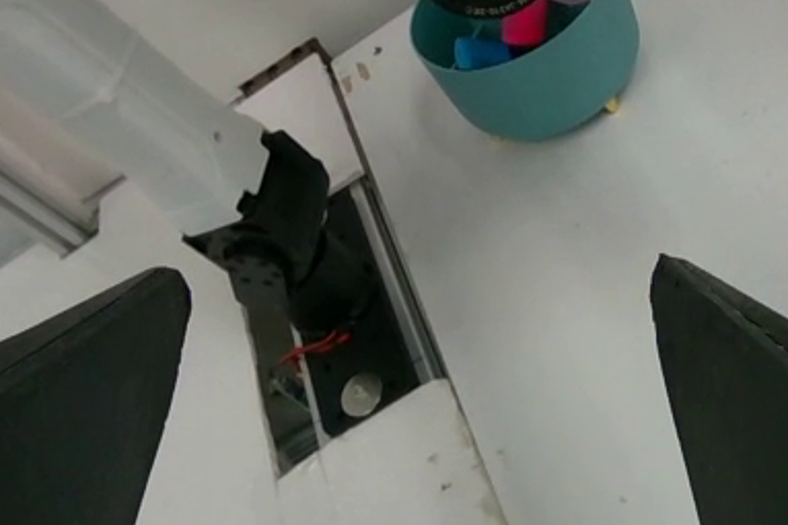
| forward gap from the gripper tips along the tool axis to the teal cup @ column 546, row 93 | 299 millimeters |
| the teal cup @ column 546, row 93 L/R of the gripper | Right |
